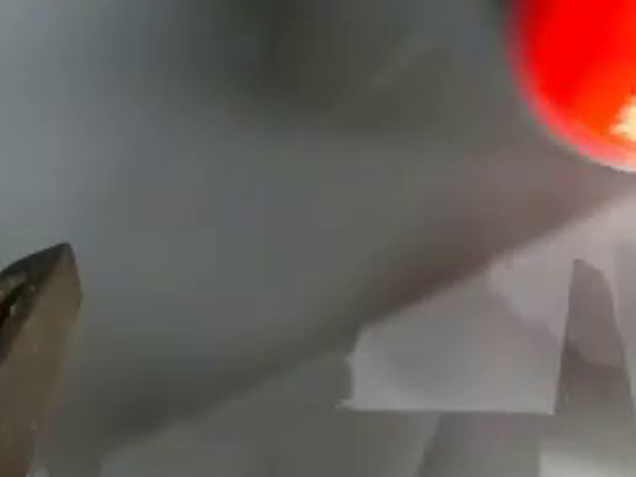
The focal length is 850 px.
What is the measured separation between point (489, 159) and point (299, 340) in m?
0.060

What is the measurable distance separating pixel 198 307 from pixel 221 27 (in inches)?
2.67

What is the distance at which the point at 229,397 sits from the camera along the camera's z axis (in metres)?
0.171

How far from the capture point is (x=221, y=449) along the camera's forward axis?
0.167m

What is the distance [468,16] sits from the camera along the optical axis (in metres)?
0.205

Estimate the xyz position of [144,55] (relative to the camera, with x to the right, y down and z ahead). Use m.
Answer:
(-0.039, -0.041, 0.200)

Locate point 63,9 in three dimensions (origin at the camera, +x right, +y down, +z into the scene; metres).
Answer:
(-0.058, -0.052, 0.204)

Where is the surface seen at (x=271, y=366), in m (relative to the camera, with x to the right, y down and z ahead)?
(-0.009, 0.027, 0.173)

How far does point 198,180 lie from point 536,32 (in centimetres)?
7.9

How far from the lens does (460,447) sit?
6.62 inches

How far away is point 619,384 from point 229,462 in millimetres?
82

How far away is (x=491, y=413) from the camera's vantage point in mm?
171

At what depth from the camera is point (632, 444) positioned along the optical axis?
6.65 inches

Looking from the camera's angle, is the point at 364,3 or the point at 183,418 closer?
the point at 183,418

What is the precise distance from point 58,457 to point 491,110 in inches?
4.75

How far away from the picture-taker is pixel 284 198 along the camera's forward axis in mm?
188

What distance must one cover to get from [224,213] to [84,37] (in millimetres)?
55

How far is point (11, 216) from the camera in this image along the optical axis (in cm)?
18.5

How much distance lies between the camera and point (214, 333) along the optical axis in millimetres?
176

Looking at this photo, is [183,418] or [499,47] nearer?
[183,418]
